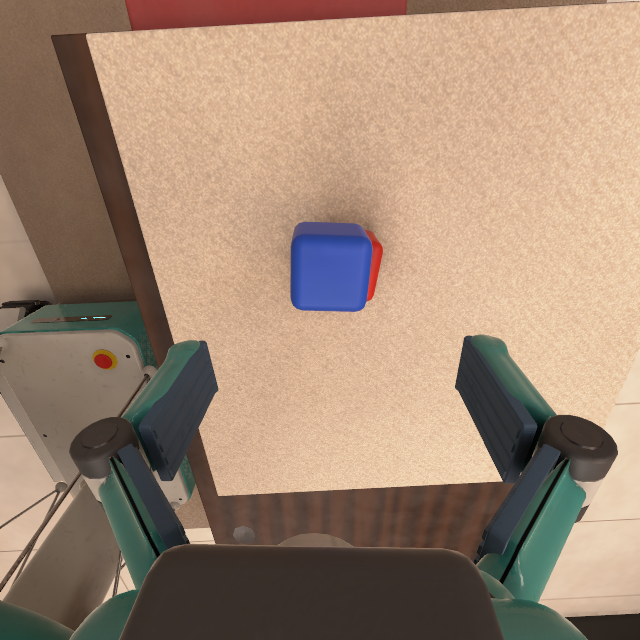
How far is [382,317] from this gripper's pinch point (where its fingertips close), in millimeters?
207

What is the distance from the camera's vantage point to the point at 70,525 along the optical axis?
0.709m

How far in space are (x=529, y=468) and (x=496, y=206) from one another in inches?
10.49

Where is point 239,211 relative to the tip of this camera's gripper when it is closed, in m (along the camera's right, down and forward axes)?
(-0.072, -0.107, 0.150)

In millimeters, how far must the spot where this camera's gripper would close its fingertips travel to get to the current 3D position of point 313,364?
224

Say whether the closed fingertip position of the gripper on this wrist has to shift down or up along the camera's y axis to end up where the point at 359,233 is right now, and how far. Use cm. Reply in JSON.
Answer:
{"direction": "up", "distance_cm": 6.9}

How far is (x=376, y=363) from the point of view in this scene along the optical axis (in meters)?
0.359

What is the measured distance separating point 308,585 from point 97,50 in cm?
32.9

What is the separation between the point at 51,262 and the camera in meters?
0.809

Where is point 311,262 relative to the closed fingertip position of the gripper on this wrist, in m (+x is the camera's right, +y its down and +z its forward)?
(-0.010, -0.051, 0.068)

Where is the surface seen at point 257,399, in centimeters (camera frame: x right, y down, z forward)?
(-6.9, 8.8, 37.7)

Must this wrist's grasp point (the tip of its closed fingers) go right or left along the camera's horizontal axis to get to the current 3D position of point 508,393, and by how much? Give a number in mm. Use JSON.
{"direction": "right", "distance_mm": 49}

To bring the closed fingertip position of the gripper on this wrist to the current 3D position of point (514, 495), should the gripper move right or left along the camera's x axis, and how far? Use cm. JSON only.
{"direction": "right", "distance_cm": 3.6}

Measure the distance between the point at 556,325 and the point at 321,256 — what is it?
0.909ft

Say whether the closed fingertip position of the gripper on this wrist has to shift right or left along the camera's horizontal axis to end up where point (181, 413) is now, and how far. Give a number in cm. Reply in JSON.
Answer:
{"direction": "left", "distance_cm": 5.0}

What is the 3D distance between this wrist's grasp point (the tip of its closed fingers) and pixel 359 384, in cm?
24.4

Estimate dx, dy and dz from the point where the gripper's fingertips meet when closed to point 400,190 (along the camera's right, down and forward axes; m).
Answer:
(0.061, -0.123, 0.145)

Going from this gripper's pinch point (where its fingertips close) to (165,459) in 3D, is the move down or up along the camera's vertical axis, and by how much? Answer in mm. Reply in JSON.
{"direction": "down", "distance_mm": 25}

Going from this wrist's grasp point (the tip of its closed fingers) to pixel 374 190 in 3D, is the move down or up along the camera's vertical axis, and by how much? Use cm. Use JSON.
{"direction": "up", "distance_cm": 12.3}

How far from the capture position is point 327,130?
25.9 cm
